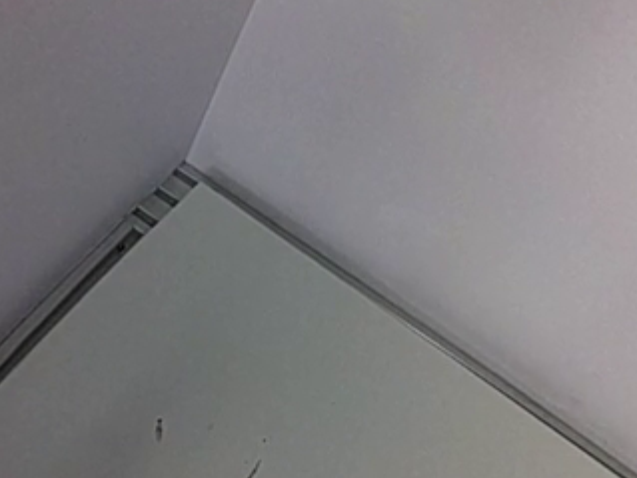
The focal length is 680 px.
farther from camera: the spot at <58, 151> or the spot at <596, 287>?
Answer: spot at <596, 287>
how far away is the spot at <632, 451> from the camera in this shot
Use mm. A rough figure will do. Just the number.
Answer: 548
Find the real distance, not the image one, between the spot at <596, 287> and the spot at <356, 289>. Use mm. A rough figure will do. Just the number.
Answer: 184
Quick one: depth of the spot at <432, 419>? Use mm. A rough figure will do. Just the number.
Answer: 482
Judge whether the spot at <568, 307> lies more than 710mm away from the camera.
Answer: no
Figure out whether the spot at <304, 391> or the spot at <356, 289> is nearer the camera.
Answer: spot at <304, 391>
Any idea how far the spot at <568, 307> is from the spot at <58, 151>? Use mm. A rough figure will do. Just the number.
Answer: 376
